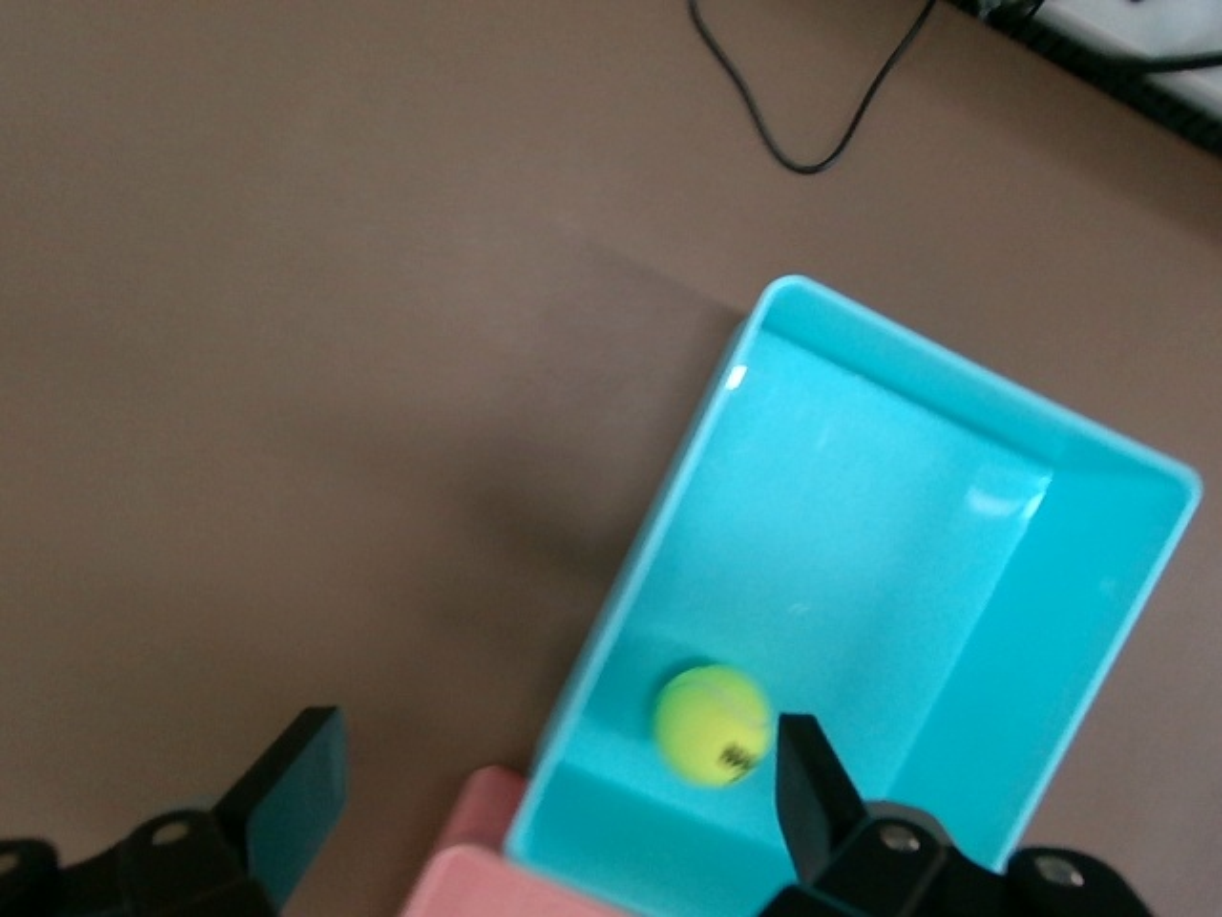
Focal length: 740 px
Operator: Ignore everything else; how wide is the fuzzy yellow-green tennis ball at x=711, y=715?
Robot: approx. 0.066 metres
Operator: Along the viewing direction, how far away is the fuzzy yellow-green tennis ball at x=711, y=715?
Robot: approx. 0.409 metres
